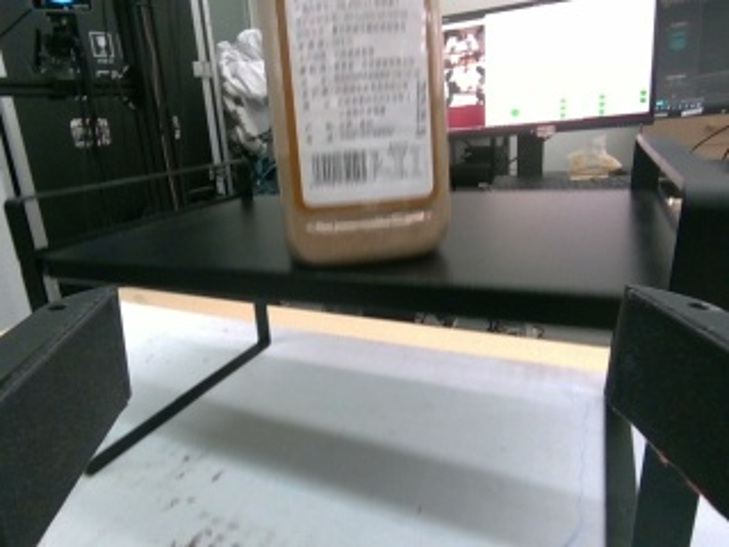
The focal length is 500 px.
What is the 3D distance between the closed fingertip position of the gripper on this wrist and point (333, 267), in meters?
0.086

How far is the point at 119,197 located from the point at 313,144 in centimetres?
198.4

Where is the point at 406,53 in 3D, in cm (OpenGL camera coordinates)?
(1.5, 8.1, -18.4)

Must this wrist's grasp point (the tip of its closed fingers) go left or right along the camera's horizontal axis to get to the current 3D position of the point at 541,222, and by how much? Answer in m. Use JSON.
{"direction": "right", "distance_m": 0.089}

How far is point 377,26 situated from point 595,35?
56.40 inches

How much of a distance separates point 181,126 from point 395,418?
230.2cm

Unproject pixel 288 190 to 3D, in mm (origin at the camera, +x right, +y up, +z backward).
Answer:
(-30, 32, -192)

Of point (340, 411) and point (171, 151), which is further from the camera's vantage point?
point (171, 151)

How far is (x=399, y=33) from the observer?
18.2 centimetres

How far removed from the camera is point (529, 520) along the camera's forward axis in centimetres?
26.4

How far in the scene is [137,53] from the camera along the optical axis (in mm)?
1267

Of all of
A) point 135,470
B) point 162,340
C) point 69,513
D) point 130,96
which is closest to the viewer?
point 69,513

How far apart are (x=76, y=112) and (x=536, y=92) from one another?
163.7 cm

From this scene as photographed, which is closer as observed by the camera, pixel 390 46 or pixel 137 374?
pixel 390 46

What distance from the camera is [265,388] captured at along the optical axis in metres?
0.404

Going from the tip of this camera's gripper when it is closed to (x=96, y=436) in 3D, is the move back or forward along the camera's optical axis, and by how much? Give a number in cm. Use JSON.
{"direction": "back", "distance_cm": 3.6}

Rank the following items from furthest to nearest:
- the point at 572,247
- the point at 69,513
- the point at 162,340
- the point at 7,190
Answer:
the point at 7,190, the point at 162,340, the point at 69,513, the point at 572,247

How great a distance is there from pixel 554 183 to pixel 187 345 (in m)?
1.251

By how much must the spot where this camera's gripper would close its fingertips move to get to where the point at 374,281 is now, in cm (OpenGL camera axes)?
(0.5, 0.6, -6.9)

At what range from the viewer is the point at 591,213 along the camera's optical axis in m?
0.269

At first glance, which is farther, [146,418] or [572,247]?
[146,418]

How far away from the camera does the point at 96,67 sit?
191.2 cm

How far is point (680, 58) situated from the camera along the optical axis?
4.470 ft

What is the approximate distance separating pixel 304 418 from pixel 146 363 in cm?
19.2

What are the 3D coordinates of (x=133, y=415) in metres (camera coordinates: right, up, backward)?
(-0.182, -0.112, -0.372)

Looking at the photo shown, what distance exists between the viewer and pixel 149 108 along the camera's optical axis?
4.276ft

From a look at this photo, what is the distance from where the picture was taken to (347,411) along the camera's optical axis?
36.7 cm
